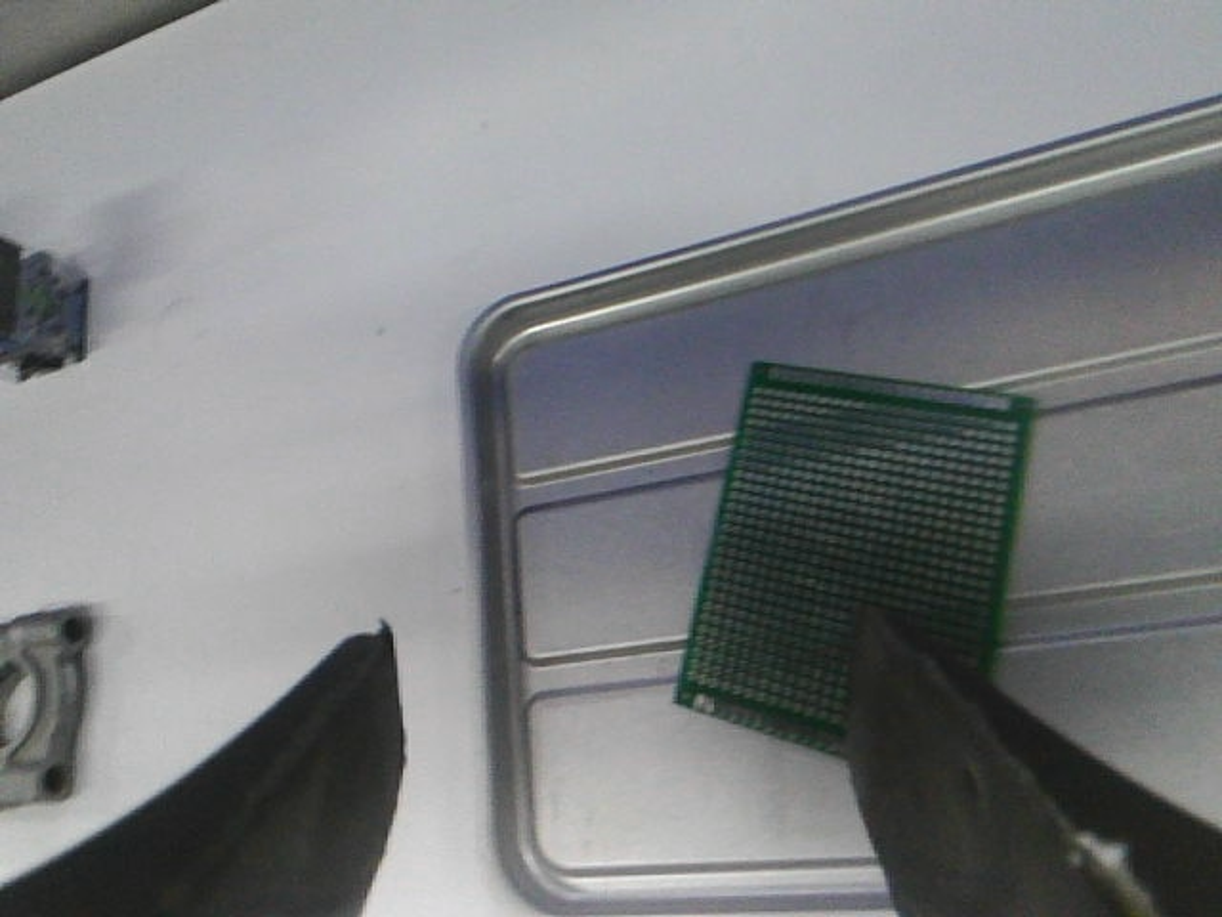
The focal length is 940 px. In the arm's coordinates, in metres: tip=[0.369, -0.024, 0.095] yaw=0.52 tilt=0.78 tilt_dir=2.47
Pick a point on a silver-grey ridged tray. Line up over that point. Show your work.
Silver-grey ridged tray: at (1054, 272)
Where the gripper would land: (777, 728)
Gap right in the picture: about 0.066 m
Gap up in the picture: about 0.090 m
Picture right, in the arm's axes = (cos(yaw), sin(yaw)) = (cos(0.52), sin(0.52)) = (0.868, 0.497)
Picture up, in the arm's axes = (-sin(yaw), cos(yaw)) = (-0.497, 0.868)
Move = gap right * picture right + gap up * picture up = 0.066 * (0.868, 0.497) + 0.090 * (-0.497, 0.868) = (0.013, 0.111) m
Goal = tip + move = (0.369, -0.024) + (0.013, 0.111) = (0.382, 0.087) m
Length of the move = sqrt(0.013^2 + 0.111^2) = 0.112 m
Lined up to begin with (within 0.02 m)? 0.112 >= 0.02, so no
